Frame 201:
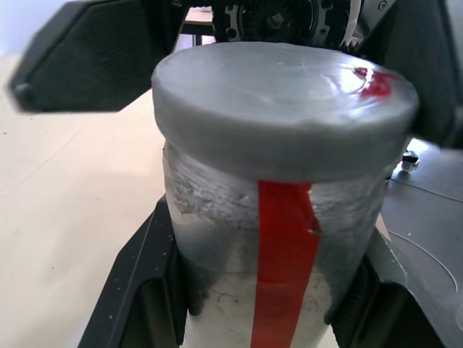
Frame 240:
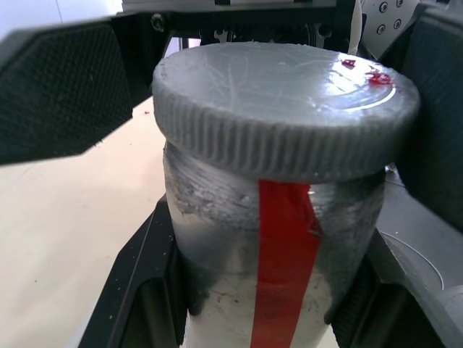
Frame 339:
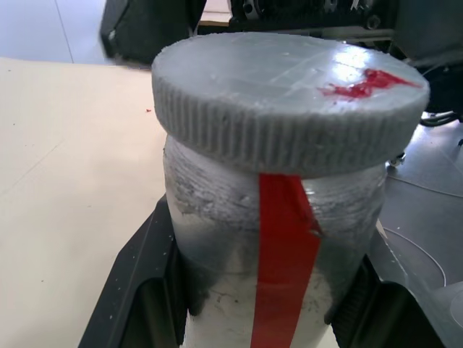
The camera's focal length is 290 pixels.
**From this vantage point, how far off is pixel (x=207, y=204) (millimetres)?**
Approximately 54mm

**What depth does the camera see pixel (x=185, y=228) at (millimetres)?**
Approximately 58mm

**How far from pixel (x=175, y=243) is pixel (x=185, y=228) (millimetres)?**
Approximately 8mm

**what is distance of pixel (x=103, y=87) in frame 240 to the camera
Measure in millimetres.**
Approximately 66mm

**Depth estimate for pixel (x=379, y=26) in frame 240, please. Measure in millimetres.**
Approximately 173mm

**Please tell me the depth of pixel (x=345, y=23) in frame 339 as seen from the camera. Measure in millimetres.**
Approximately 100mm

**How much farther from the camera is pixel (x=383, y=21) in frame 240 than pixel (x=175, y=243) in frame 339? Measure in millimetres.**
107mm

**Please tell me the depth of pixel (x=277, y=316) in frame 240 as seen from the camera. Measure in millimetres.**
Approximately 61mm

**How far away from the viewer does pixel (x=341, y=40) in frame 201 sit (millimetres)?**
Approximately 105mm

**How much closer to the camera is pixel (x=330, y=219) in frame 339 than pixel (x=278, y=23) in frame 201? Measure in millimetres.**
52mm

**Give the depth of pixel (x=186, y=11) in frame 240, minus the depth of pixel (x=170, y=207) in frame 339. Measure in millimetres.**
26mm

